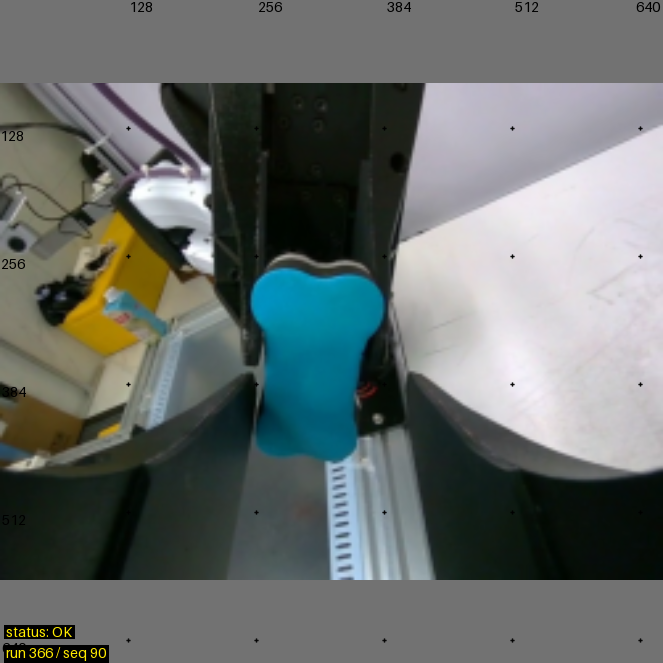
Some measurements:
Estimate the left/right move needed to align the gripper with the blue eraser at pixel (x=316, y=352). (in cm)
left 0.4
